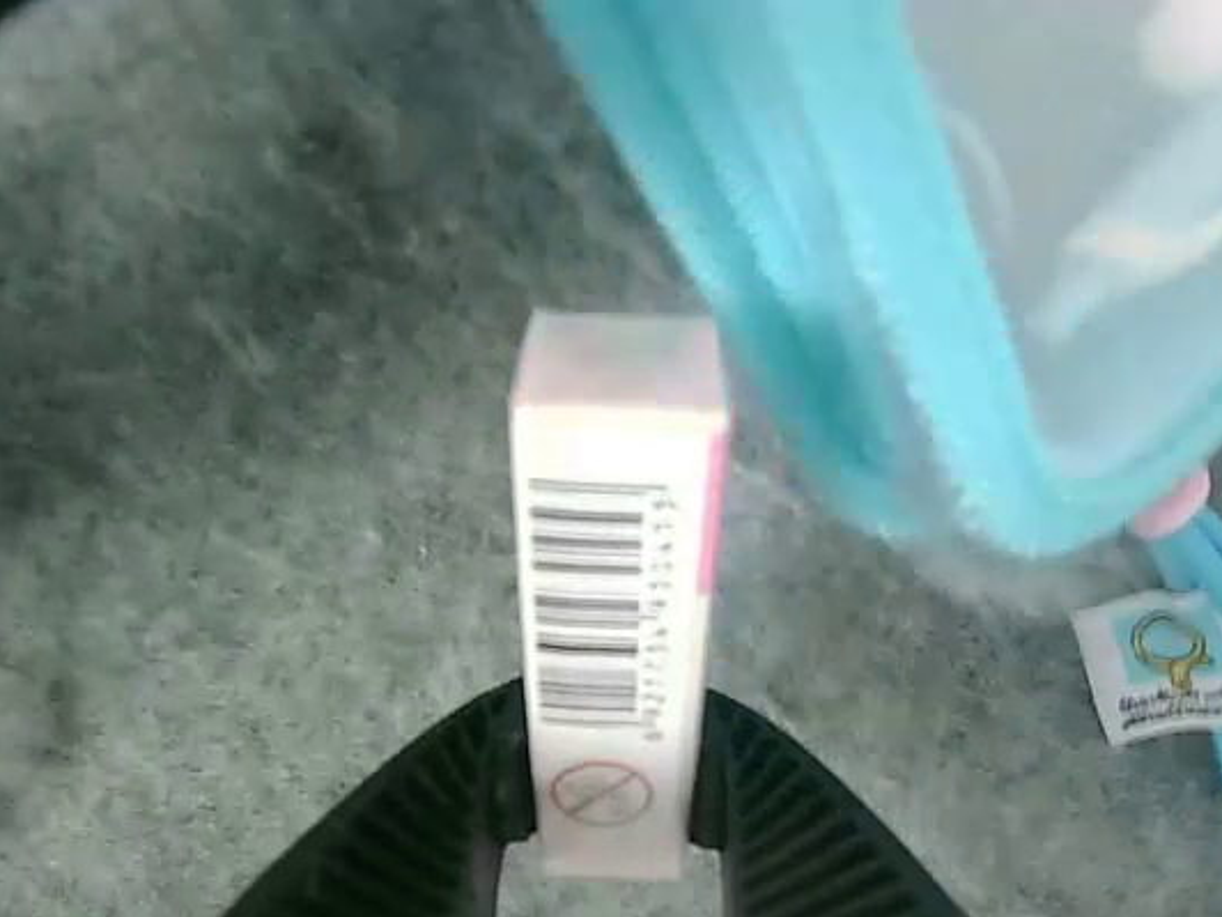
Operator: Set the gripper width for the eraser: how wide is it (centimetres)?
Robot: 1.9 cm
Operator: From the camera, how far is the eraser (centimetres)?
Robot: 10.2 cm
